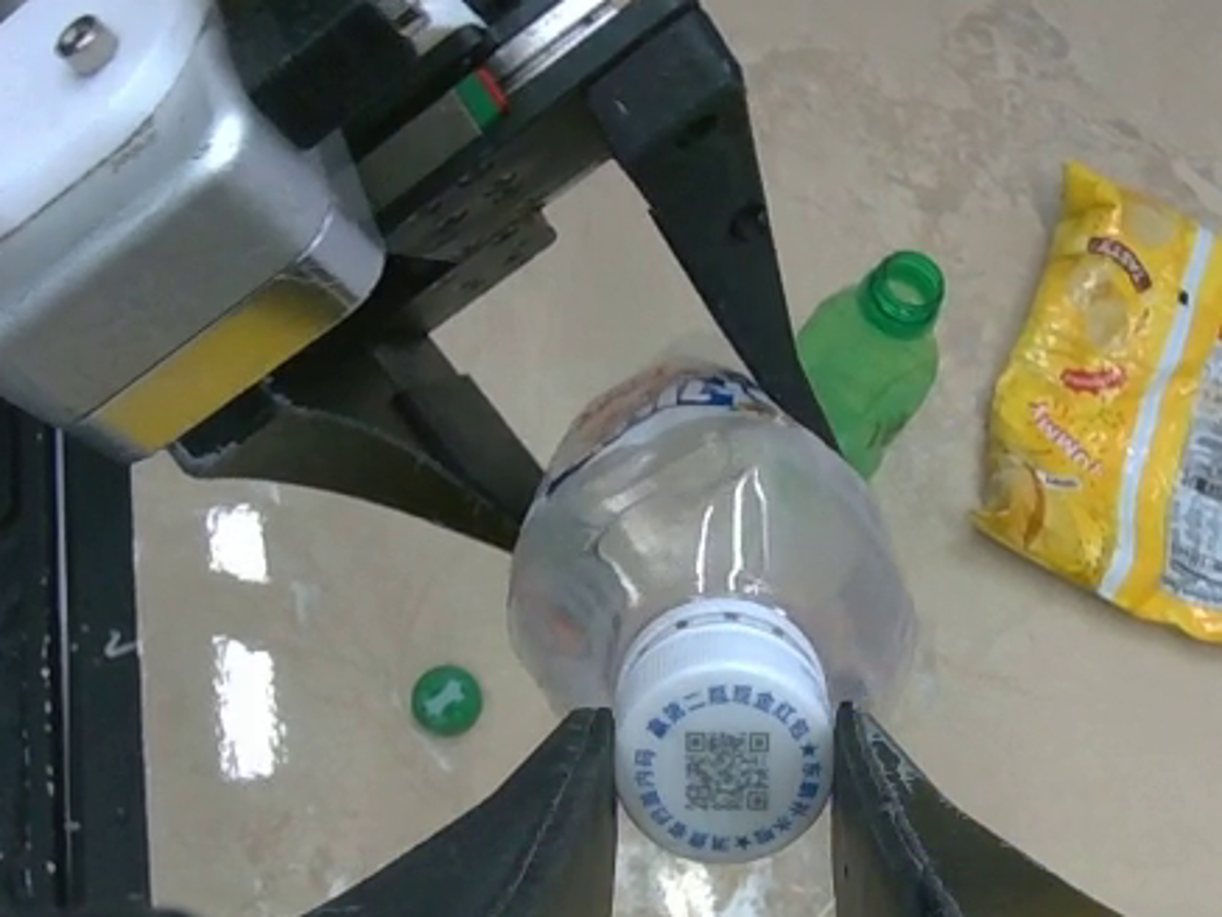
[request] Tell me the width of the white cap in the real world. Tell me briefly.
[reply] Something like 0.03 m.
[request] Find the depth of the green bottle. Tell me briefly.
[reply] Roughly 0.43 m from the viewpoint.
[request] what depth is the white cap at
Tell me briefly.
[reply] Estimated at 0.14 m.
